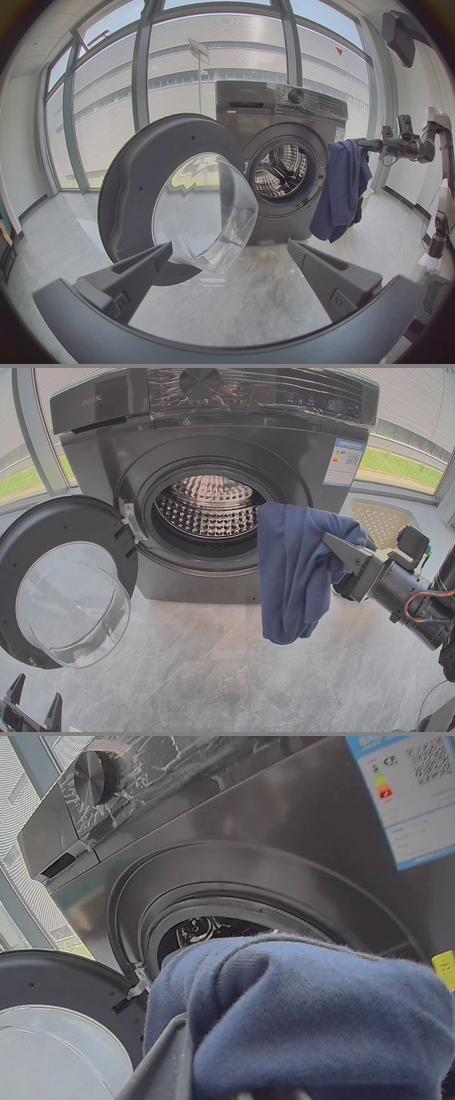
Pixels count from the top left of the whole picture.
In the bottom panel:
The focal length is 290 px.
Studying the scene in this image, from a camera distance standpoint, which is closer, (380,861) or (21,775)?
(380,861)

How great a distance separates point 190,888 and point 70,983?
10.38 inches

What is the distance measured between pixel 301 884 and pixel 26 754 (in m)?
1.556

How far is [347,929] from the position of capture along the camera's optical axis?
269 millimetres

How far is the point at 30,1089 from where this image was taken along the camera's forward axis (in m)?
0.378

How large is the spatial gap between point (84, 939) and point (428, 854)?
0.521m

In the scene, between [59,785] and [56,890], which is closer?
[59,785]

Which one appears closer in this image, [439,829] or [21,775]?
[439,829]

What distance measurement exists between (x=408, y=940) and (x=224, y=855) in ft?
0.612

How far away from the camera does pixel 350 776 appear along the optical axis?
180 mm

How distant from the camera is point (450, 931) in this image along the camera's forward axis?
0.218 metres

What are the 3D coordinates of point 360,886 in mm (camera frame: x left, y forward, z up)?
(-111, 231, 23)

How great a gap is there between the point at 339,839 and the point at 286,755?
0.250 feet

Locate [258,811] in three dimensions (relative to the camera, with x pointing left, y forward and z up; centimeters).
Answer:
(-2.6, 22.4, 8.6)

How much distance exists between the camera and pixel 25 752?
3.574ft

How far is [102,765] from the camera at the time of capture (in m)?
0.238

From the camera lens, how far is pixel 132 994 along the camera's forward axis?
47.4 centimetres

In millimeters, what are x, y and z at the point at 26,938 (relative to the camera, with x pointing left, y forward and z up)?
(1839, 2351, -253)

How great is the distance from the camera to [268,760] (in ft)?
0.636

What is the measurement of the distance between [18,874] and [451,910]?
2.742 m

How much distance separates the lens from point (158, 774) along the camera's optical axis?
227 millimetres

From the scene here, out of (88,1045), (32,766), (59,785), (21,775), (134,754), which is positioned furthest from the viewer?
(21,775)

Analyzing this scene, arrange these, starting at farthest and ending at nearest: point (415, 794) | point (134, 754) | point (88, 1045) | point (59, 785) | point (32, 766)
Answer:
point (32, 766)
point (88, 1045)
point (59, 785)
point (134, 754)
point (415, 794)
